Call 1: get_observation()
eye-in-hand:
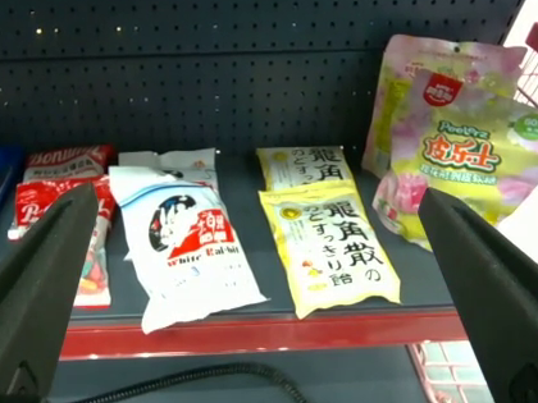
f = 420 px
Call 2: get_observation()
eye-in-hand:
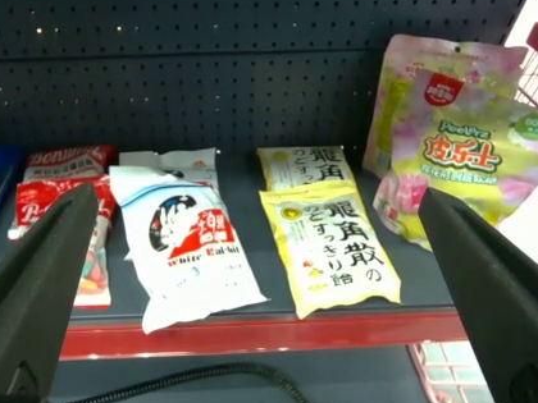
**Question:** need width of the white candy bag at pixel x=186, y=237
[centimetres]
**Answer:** Approximately 11.7 cm

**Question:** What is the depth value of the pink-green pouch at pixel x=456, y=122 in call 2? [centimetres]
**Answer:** Approximately 45.5 cm

